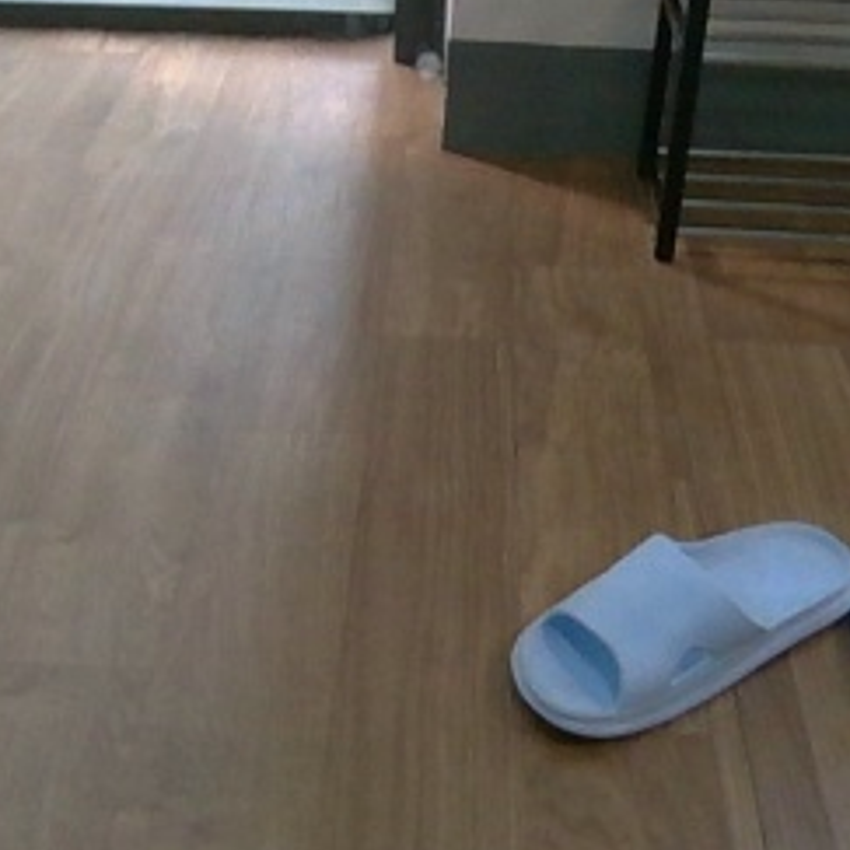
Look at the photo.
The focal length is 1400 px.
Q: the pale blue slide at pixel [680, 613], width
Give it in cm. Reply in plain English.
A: To fit around the pale blue slide at pixel [680, 613], the fingers should spread 9.4cm.
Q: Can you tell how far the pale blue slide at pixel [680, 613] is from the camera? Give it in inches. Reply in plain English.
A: The distance between the lens and the pale blue slide at pixel [680, 613] is 31.0in.
